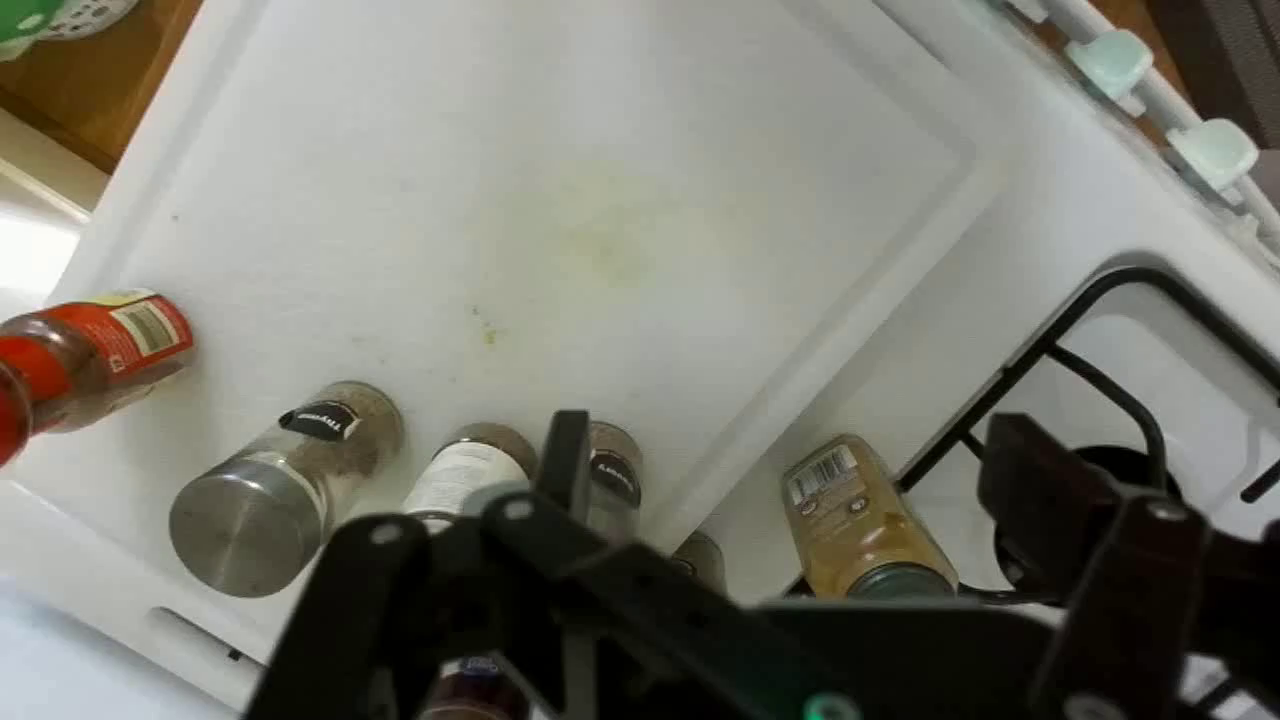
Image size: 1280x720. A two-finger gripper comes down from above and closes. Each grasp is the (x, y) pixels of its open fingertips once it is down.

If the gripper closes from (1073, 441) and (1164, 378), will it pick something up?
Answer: Yes

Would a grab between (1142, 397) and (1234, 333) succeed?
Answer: No

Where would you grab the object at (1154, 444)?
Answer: [[1085, 421], [1141, 384]]

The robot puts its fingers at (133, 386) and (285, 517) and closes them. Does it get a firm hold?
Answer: No

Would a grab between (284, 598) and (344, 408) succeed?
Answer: Yes

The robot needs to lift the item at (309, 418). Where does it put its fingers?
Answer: [[206, 428], [352, 557]]

